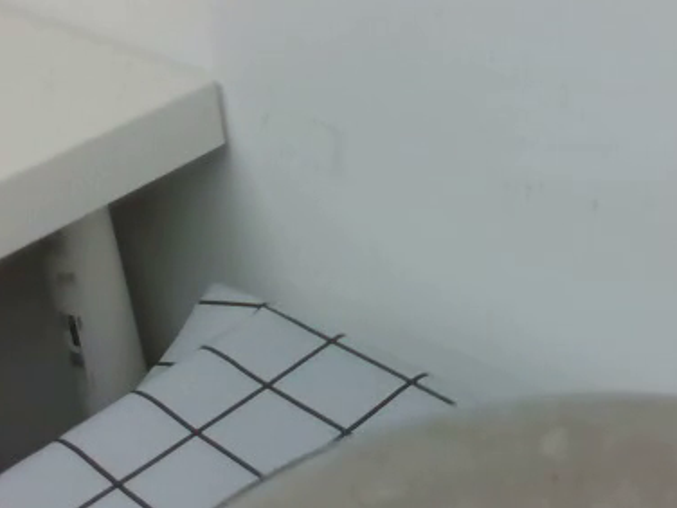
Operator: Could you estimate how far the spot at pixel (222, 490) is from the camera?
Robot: The camera is 40.3 cm from the spot at pixel (222, 490).
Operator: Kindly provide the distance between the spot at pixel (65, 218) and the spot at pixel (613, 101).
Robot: It's about 24.7 cm.
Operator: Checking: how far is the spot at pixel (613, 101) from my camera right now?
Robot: The spot at pixel (613, 101) sits about 38.7 cm away.
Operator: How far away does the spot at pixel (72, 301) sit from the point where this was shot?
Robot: I'd say 57.2 cm.
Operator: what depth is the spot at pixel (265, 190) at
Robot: Roughly 53.9 cm from the viewpoint.
